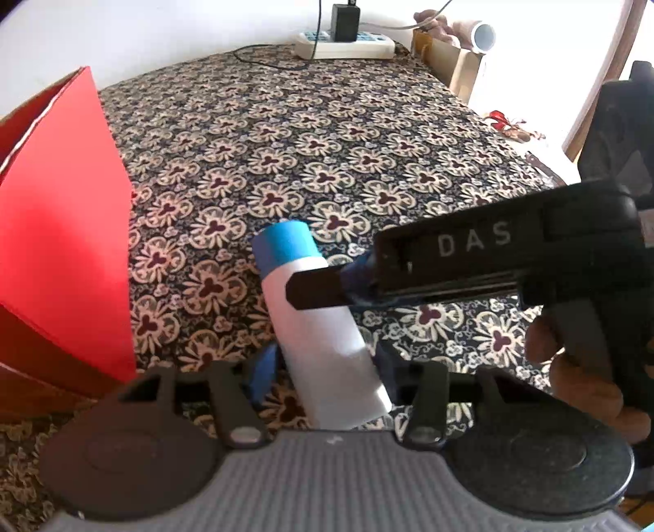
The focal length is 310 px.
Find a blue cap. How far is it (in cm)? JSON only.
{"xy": [285, 244], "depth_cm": 16.9}
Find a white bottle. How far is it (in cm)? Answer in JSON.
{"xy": [322, 336], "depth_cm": 14.0}
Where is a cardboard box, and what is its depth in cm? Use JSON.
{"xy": [449, 61], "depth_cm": 40.1}
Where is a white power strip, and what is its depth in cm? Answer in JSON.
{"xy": [342, 47], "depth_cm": 39.8}
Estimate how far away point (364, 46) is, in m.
0.404
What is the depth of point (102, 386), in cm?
11.9
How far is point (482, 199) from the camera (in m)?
0.249
